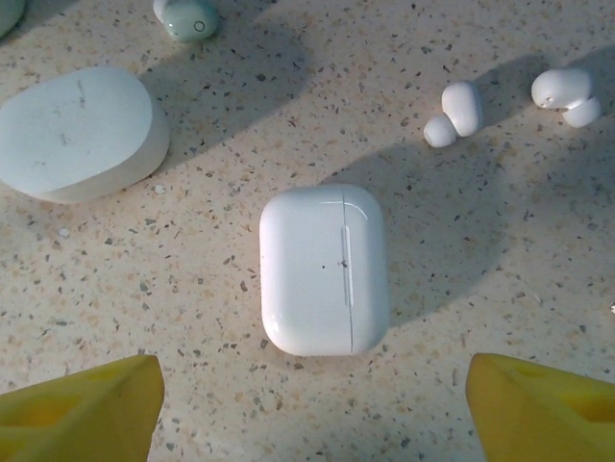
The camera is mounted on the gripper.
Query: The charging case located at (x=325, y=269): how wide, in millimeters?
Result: 42 mm
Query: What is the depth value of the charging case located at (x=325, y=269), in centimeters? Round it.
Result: 12 cm
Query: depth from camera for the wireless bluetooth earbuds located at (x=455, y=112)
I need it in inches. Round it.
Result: 6 in
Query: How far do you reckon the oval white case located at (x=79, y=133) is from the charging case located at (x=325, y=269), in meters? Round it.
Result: 0.09 m
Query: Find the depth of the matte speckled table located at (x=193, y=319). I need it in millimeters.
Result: 143 mm
